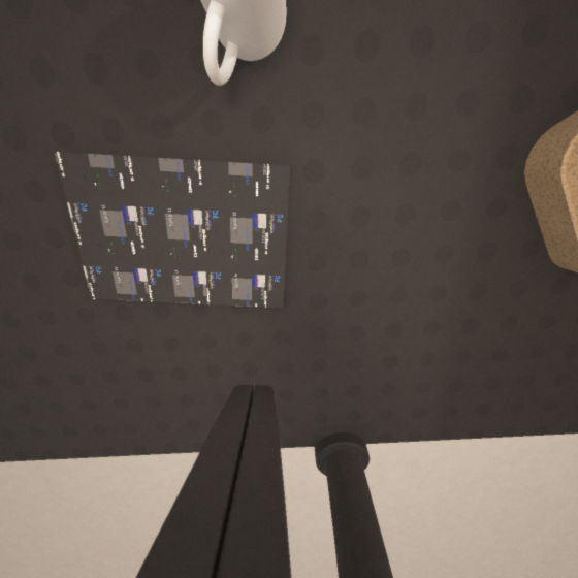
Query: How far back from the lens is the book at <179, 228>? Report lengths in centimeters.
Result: 28.7 centimeters.
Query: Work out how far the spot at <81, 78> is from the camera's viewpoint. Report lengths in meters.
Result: 0.250 meters.
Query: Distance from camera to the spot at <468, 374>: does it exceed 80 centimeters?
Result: Nope.
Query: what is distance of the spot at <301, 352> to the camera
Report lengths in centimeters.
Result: 36.8 centimeters.
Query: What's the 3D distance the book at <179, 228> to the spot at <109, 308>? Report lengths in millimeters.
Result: 157 millimeters.
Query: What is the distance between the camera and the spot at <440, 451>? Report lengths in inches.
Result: 62.2 inches.
